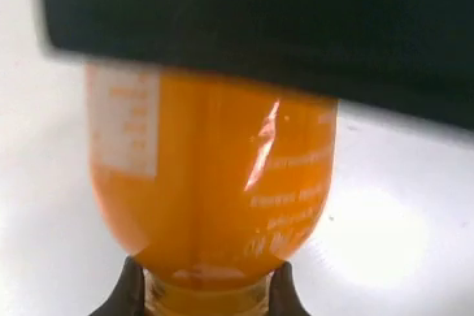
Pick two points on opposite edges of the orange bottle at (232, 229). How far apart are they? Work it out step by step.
Real size ≈ 4.8 cm
Endpoints: (104, 217), (308, 237)
Apparent size = √((308 − 104)² + (237 − 217)²) = 205 px
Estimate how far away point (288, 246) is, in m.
0.119
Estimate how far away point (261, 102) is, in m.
0.101
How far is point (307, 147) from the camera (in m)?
0.109
